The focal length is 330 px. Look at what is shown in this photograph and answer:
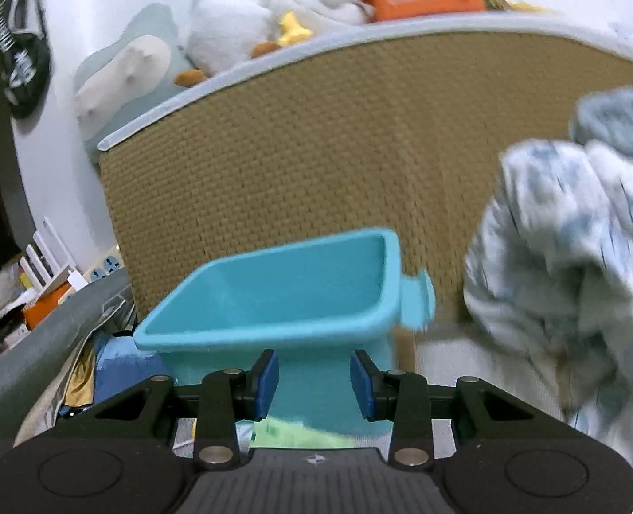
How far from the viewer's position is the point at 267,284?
16.48 inches

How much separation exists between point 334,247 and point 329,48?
0.942 ft

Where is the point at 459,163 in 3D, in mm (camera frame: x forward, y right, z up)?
(413, 196, 131)

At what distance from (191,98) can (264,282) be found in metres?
0.321

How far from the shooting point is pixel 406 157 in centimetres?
42.9

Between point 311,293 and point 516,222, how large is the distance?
252 mm

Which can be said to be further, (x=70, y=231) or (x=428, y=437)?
(x=70, y=231)

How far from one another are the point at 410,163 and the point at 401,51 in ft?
0.544

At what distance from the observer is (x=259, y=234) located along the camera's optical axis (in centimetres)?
50.4

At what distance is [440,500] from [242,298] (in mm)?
412

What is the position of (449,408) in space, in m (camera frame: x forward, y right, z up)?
(0.083, 0.039, -0.043)

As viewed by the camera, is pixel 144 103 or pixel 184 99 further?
pixel 144 103

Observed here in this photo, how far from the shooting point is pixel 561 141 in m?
0.369

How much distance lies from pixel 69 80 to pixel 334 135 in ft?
2.275

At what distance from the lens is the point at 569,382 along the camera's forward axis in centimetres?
22.5

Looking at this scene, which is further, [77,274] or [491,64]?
[77,274]

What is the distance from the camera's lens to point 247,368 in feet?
0.880

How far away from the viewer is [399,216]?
0.448m

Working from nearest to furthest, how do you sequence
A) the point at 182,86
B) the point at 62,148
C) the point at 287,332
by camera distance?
the point at 287,332, the point at 182,86, the point at 62,148

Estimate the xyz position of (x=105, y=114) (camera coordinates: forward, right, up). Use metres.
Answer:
(0.537, -0.433, 0.304)

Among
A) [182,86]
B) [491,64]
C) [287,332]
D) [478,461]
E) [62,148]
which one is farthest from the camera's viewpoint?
[62,148]

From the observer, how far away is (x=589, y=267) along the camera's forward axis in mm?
199

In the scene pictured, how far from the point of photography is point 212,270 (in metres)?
0.422
